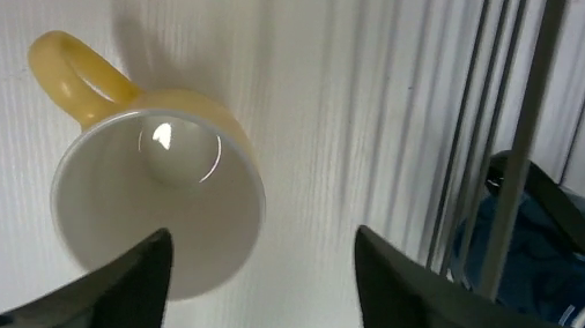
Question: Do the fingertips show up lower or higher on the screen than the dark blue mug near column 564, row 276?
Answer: higher

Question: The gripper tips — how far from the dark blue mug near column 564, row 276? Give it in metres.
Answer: 0.145

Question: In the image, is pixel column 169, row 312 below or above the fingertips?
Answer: below

